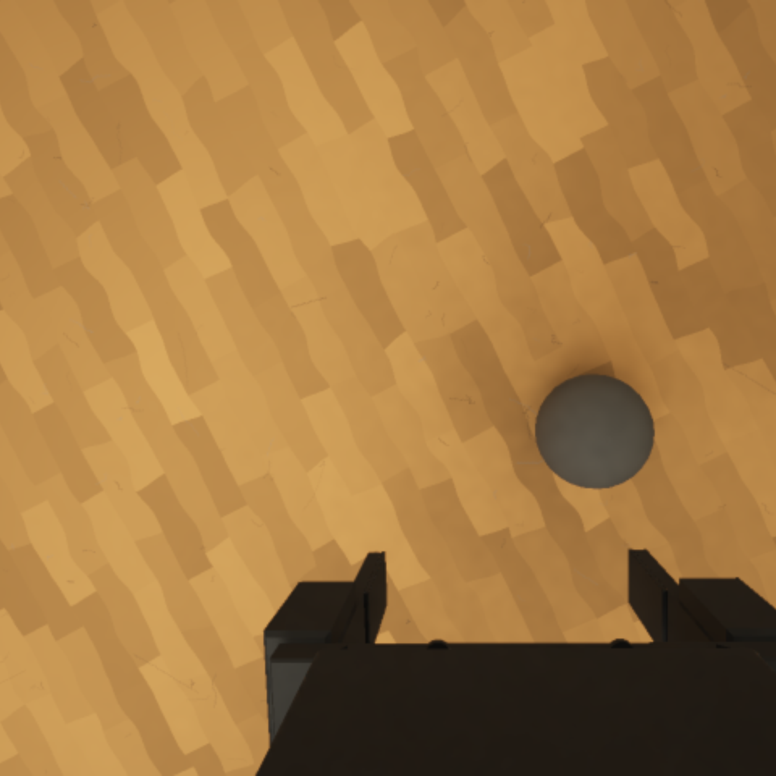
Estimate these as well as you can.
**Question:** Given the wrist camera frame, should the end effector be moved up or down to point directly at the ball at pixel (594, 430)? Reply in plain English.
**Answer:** Move up in the image.

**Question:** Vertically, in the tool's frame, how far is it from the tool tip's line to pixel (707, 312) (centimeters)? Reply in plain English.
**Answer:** About 9.0 cm up.

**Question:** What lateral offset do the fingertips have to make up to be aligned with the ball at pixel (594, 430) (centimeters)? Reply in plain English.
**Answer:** For the ball at pixel (594, 430): 4.4 cm right.

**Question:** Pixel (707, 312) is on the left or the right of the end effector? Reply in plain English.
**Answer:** I'm going with right.

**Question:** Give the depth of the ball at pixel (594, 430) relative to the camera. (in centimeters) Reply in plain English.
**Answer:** It's about 22.5 cm away.

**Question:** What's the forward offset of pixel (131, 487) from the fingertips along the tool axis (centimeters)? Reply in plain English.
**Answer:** About 13.0 cm.

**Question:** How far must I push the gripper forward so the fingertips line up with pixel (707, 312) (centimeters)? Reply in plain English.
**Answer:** 13.1 cm.

